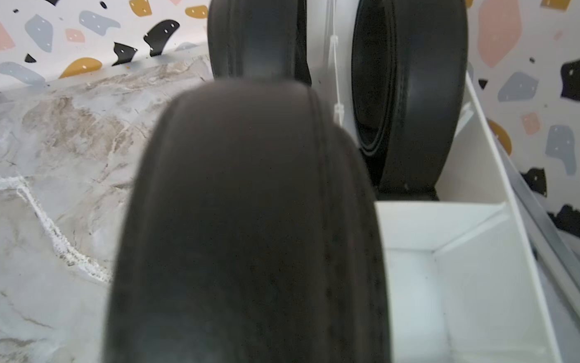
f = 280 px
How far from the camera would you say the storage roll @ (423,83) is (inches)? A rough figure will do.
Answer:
It's roughly 6 inches from the lens.
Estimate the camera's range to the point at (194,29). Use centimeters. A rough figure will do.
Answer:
34 centimeters, roughly.
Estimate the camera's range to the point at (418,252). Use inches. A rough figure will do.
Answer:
Roughly 8 inches.
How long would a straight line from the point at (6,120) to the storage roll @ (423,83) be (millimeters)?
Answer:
Approximately 409 millimeters.
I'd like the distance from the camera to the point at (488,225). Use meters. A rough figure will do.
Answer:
0.15 meters or so.
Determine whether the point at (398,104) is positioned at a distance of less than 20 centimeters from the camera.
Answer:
yes
